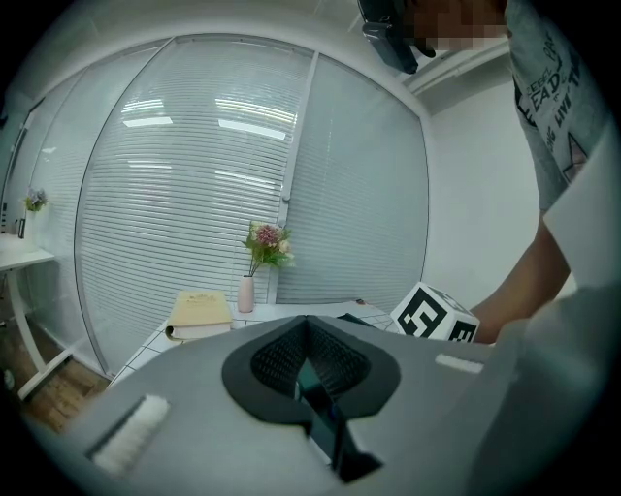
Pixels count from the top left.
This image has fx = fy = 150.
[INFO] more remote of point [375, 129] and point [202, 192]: Point [375, 129]
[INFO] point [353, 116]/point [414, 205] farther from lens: Point [414, 205]
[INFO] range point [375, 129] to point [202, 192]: 1.042 m
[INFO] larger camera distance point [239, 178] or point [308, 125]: Point [308, 125]
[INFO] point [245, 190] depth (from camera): 0.535 m
